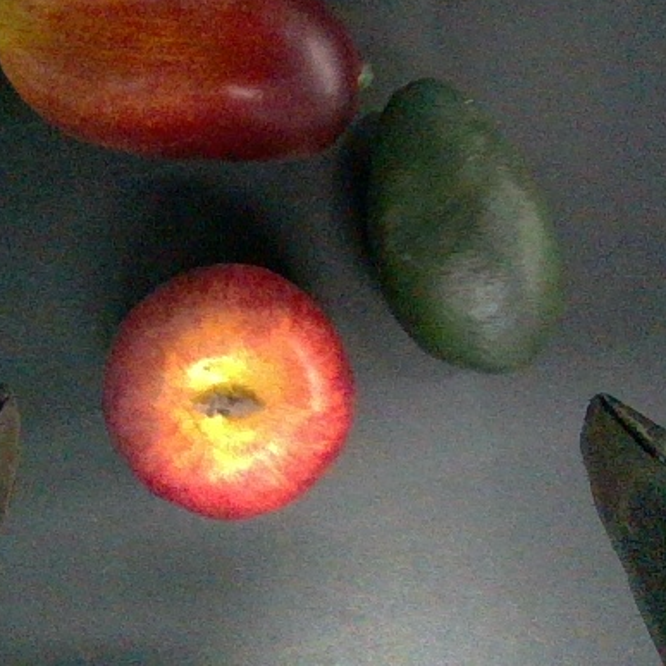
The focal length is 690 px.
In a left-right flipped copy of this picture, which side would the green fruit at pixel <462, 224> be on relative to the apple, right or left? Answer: left
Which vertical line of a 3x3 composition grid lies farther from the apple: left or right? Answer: right
